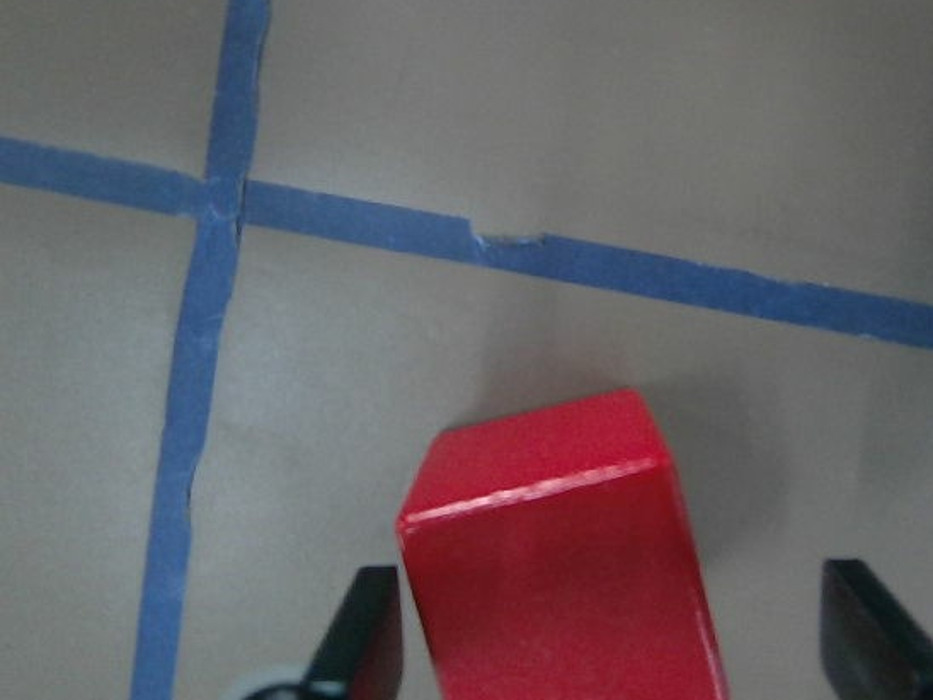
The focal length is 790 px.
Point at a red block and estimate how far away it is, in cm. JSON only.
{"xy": [550, 554], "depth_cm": 13.5}
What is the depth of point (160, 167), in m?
0.17
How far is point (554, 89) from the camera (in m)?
0.17
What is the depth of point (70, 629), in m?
0.19
